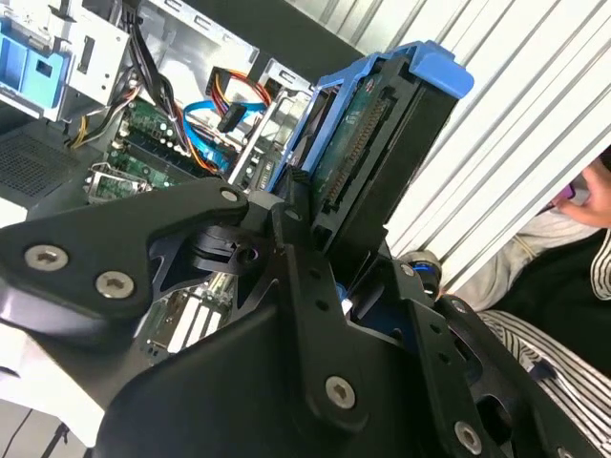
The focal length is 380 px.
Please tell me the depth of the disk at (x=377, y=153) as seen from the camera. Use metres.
0.117 m
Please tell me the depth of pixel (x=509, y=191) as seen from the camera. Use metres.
0.502 m
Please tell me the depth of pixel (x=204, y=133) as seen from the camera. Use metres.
0.416 m
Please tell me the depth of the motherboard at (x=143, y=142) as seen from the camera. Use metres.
0.454 m
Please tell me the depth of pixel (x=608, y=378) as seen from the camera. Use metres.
0.637 m
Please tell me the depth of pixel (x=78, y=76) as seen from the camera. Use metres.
0.291 m
